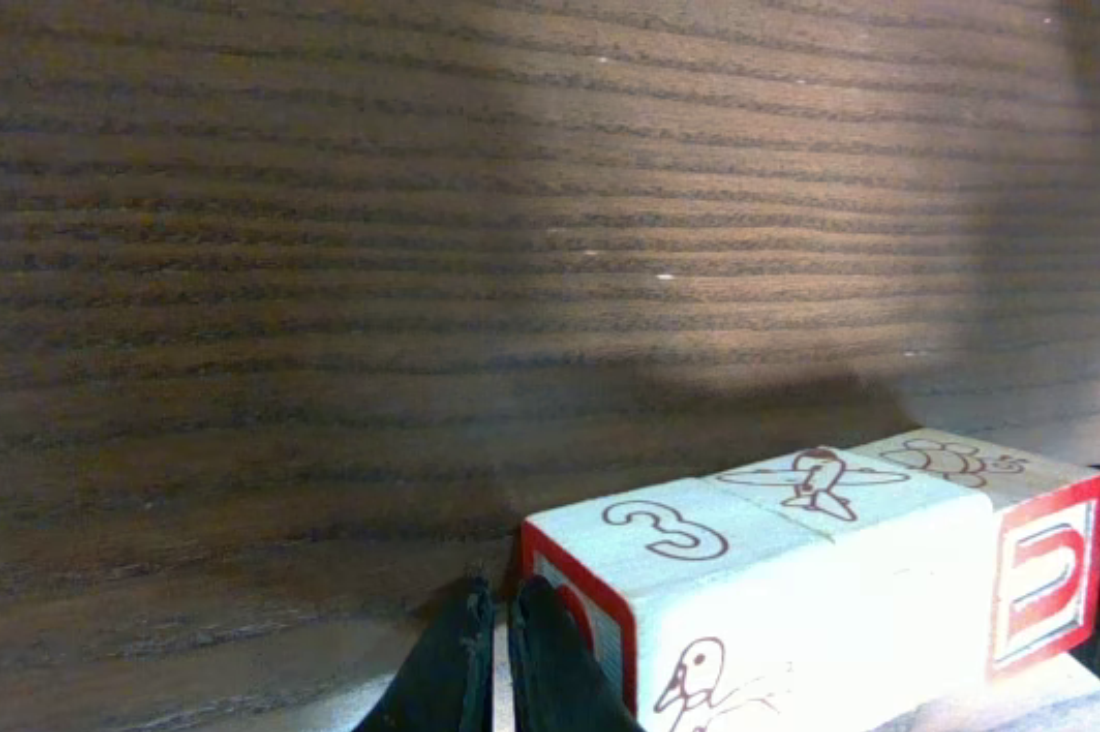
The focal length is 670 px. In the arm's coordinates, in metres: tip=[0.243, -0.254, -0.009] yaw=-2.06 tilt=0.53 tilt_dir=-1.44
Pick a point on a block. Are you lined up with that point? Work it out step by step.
Block: at (1049, 495)
Going straight down, the gripper lands at: (487, 602)
Offset right in the image ≈ 0.078 m
Offset up in the image ≈ 0.015 m
Image right, in the arm's axes = (cos(yaw), sin(yaw)) = (cos(-2.06), sin(-2.06)) = (-0.470, -0.883)
Image up, in the arm's axes = (-sin(yaw), cos(yaw)) = (0.883, -0.470)
Move = offset right × image right + offset up × image up = 0.078 × (-0.470, -0.883) + 0.015 × (0.883, -0.470) = (-0.023, -0.076) m
New position = tip + move = (0.243, -0.254) + (-0.023, -0.076) = (0.220, -0.330) m
Length of the move = √((-0.023)² + (-0.076)²) = 0.079 m
Lined up (within 0.02 m)? 0.079 ≥ 0.02, so no
